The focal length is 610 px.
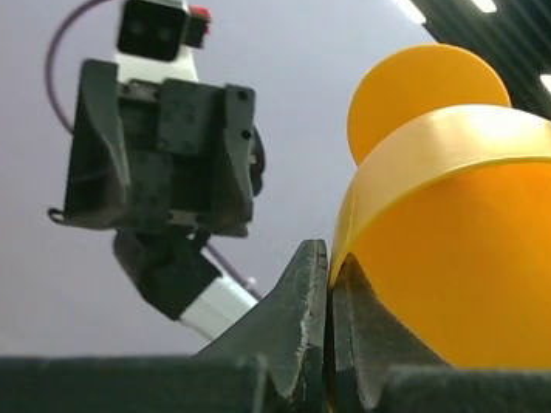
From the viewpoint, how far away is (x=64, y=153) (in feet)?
2.723

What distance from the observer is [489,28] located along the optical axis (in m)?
3.054

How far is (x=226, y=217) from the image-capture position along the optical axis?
368mm

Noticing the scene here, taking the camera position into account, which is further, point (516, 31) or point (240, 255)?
point (516, 31)

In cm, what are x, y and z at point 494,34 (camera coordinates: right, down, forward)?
(116.4, -91.4, 308.7)

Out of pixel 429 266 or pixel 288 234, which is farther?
pixel 288 234

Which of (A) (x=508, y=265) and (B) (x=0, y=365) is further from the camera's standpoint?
(A) (x=508, y=265)

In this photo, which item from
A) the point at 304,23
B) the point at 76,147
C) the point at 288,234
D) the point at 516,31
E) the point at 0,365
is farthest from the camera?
the point at 516,31

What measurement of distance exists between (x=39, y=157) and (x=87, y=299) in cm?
21.2

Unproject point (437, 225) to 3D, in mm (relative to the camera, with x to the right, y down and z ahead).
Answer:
(46, 5, 168)

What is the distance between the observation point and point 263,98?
2.889 feet

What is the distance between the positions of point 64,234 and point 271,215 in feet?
0.960

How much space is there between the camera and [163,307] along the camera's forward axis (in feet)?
1.639

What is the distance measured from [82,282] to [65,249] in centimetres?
5.4

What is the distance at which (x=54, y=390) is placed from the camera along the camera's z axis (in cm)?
3.5

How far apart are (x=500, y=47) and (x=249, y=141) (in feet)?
10.278

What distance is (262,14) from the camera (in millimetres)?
849

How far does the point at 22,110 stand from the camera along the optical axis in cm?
80.3

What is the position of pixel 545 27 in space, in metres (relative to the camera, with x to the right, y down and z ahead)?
(1.274, -0.848, 2.713)

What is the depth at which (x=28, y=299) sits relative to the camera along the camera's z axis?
86.6 cm

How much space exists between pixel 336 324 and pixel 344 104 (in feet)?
2.771

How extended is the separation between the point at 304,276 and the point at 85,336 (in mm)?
847

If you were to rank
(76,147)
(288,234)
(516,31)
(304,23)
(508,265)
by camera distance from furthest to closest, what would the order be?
(516,31)
(288,234)
(304,23)
(76,147)
(508,265)
